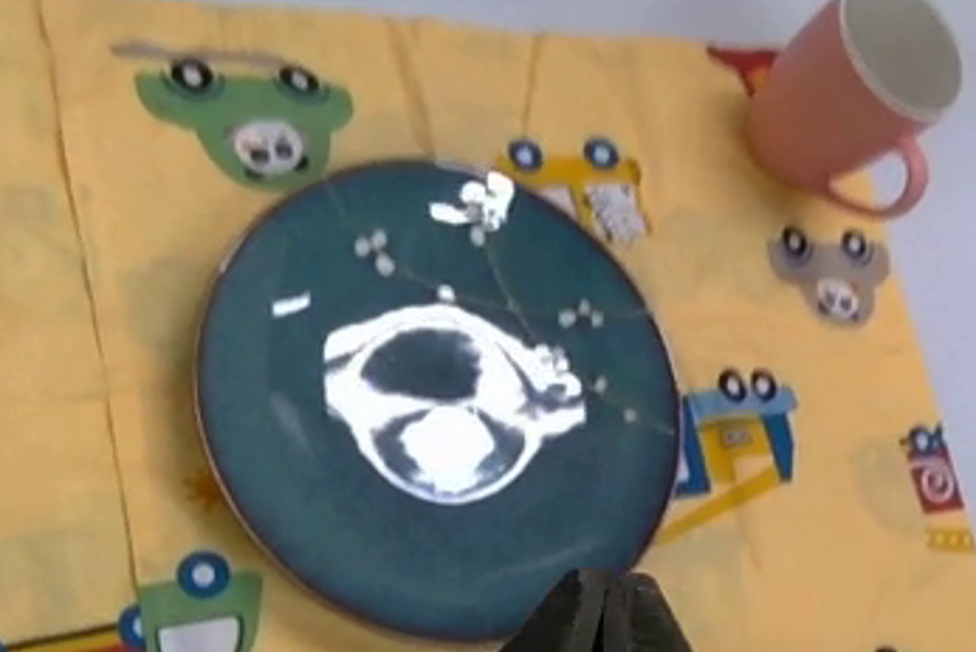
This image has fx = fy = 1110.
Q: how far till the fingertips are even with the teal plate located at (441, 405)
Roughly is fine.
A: Close to 0.24m.
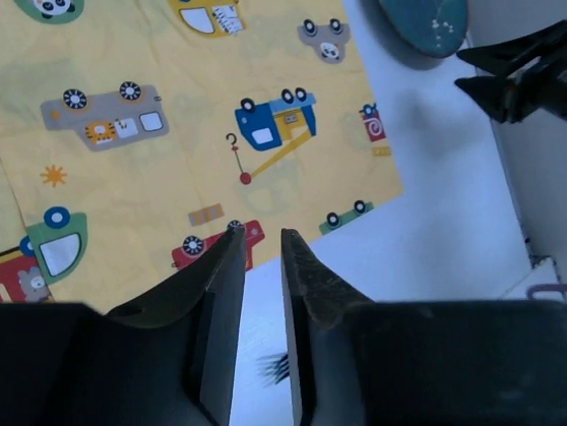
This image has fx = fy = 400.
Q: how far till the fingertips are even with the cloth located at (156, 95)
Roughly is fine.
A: Close to 0.23m.
